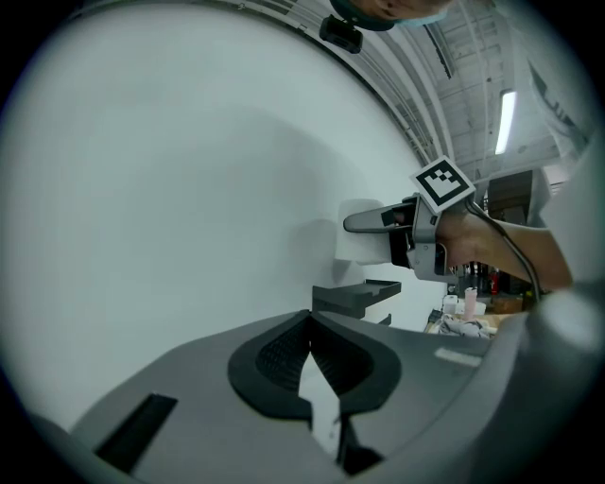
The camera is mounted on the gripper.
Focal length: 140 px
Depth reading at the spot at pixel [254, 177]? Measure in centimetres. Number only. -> 21.7
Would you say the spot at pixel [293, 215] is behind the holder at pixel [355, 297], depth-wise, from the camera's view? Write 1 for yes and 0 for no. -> 1
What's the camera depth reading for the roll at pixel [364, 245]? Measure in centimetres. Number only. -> 21.7
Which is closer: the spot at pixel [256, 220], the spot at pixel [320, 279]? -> spot at pixel [256, 220]
